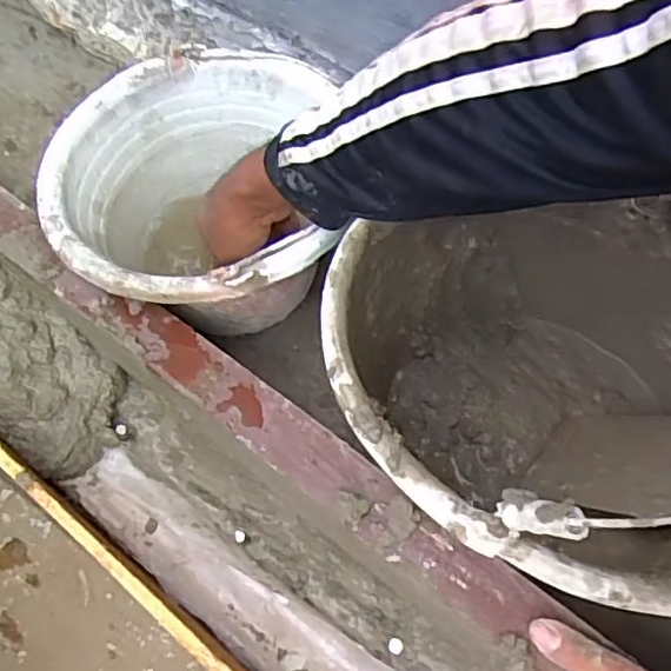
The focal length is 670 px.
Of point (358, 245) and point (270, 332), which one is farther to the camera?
point (270, 332)

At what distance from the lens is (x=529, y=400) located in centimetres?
54.2

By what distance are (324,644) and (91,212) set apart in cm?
39.8

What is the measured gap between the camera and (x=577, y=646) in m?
0.383

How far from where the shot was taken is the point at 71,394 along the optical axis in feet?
1.934

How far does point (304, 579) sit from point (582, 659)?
22.6 centimetres

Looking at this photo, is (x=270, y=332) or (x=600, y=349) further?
(x=270, y=332)

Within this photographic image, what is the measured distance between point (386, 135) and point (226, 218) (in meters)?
0.199

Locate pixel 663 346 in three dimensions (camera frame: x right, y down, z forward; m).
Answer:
(0.247, 0.008, 0.507)

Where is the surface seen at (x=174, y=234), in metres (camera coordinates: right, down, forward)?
(-0.157, -0.099, 0.661)

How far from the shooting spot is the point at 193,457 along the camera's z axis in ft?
1.931

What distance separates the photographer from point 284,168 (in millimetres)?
449

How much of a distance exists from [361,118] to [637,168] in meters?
0.151

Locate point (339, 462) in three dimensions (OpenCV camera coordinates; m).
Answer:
(0.003, 0.086, 0.458)

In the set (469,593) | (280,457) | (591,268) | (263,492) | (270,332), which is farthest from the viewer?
(270,332)

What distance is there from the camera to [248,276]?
1.566 feet

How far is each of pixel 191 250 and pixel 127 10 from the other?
32.5cm

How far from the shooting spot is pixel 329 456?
0.461 m

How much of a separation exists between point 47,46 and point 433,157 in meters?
0.732

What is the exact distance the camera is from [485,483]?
50.8 cm

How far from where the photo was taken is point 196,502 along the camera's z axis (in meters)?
0.567

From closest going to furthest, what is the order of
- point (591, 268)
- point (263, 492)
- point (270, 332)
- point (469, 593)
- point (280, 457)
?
1. point (469, 593)
2. point (280, 457)
3. point (591, 268)
4. point (263, 492)
5. point (270, 332)

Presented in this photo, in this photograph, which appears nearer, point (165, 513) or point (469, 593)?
point (469, 593)
